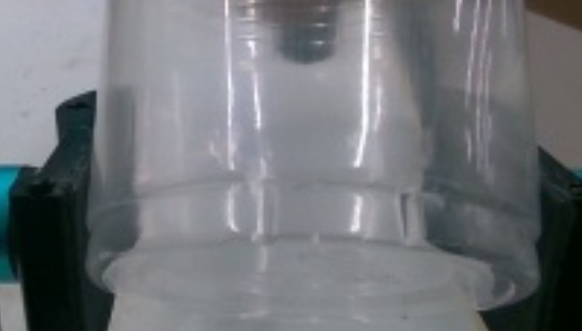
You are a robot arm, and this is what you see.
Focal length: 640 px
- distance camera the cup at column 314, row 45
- 7.7 cm
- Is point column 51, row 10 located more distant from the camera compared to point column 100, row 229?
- yep
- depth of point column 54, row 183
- 8.3 cm
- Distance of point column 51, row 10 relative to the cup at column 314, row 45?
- 43.1 cm
